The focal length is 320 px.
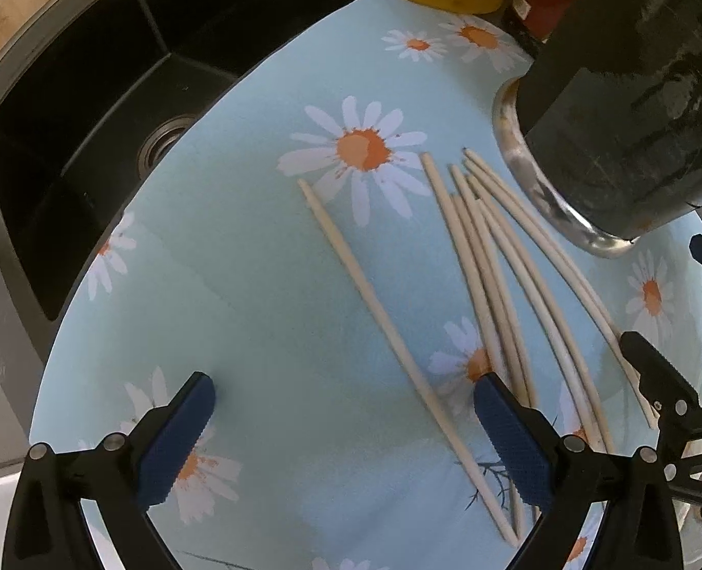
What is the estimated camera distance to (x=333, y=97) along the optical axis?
0.134 m

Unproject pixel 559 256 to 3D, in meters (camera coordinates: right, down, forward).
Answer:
(0.097, -0.013, 0.124)

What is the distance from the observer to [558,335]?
117mm

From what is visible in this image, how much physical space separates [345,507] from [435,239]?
0.114m

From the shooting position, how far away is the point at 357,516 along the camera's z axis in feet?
0.337

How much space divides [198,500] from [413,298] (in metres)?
0.126

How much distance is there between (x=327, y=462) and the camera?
10.7cm

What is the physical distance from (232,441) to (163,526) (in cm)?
6.9

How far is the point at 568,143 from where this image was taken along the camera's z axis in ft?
0.321

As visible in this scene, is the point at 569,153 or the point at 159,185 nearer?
the point at 569,153

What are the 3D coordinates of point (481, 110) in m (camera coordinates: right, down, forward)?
(0.068, -0.091, 0.137)

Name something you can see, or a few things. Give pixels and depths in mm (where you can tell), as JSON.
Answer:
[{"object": "tall dark utensil holder", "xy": [625, 107]}, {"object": "black sink", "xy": [86, 133]}, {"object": "daisy-print cloth", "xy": [251, 272], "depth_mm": 118}]

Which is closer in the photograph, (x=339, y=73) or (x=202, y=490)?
(x=202, y=490)

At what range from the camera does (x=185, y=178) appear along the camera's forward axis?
12.3cm

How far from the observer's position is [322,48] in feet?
0.460

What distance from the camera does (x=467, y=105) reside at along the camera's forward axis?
13.7 centimetres

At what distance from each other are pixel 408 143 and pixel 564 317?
0.106 m

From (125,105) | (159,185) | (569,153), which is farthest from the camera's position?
(125,105)
